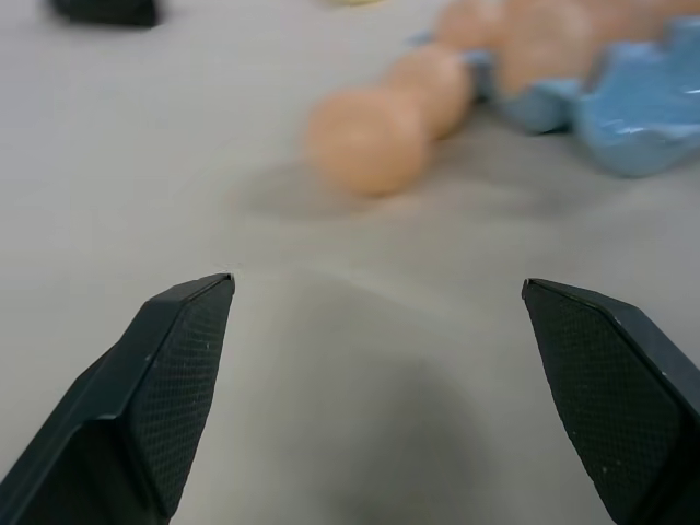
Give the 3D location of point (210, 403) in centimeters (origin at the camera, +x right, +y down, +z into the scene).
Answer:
(-2.7, 2.7, 8.4)

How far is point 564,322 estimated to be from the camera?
3.33 inches

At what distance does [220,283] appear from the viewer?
9.3cm

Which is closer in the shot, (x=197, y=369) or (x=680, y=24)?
(x=197, y=369)

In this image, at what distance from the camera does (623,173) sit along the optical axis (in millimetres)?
174

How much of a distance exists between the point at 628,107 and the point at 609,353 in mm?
151

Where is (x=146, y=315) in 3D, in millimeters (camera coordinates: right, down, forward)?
(-34, 9, 72)

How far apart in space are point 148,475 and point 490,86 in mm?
203

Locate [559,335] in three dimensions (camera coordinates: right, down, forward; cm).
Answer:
(4.2, 1.4, 8.7)

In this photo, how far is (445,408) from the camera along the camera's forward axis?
10.6 cm

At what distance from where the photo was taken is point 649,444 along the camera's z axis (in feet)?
0.204

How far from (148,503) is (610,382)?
0.075 metres

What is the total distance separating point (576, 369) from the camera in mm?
79

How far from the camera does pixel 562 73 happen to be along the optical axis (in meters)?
0.179

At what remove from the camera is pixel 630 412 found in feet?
0.215

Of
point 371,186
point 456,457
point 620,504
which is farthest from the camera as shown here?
point 371,186

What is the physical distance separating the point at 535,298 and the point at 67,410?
3.55 inches

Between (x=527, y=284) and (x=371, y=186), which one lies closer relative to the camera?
(x=527, y=284)

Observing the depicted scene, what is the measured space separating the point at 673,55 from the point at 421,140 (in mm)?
131

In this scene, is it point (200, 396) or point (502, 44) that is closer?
point (200, 396)

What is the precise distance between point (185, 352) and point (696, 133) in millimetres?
182

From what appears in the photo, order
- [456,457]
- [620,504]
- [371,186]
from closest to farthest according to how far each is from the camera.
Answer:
[620,504] → [456,457] → [371,186]

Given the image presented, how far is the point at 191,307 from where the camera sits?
7.7cm
